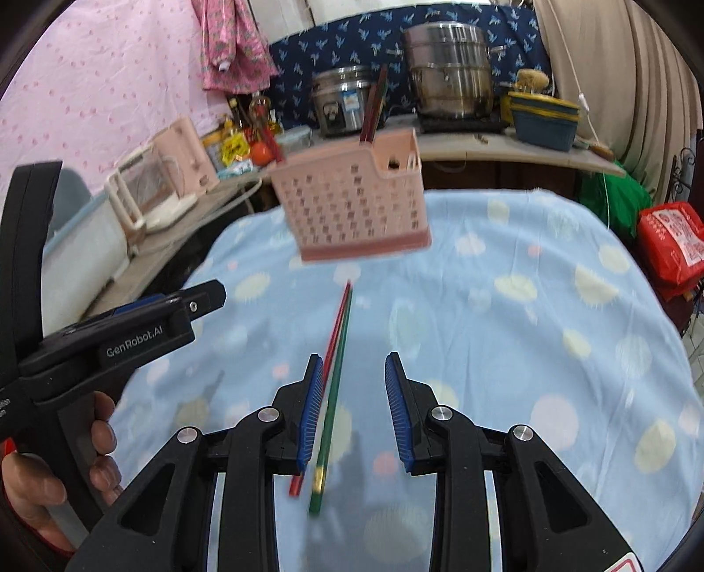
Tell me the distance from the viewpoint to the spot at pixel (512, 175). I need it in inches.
25 inches
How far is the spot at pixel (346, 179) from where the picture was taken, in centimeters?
29 centimeters
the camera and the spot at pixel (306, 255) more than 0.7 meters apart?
no
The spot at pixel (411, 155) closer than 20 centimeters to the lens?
no
